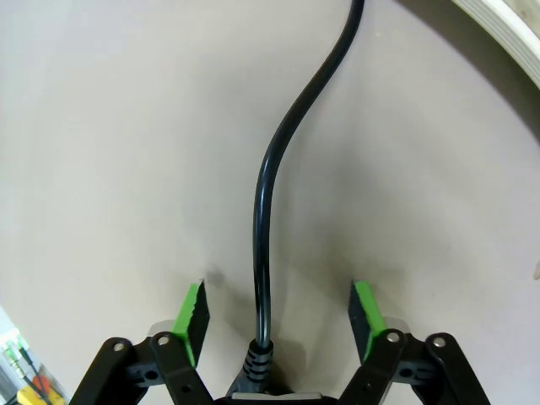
<question>What depth would a depth sensor at the camera report for the surface at (448,20) (millimetres)?</question>
<answer>120mm from the camera.</answer>
<question>What depth would a depth sensor at the camera report for the surface at (516,103) (millimetres)?</question>
<answer>118mm from the camera.</answer>
<question>What depth would a depth sensor at the camera report for the surface at (351,31) (millimetres)?</question>
<answer>129mm from the camera.</answer>
<question>What depth would a depth sensor at the camera report for the surface at (176,337) (millimetres)?</question>
<answer>99mm from the camera.</answer>
<question>What depth would a depth sensor at the camera report for the surface at (36,340) (millimetres)?</question>
<answer>210mm from the camera.</answer>
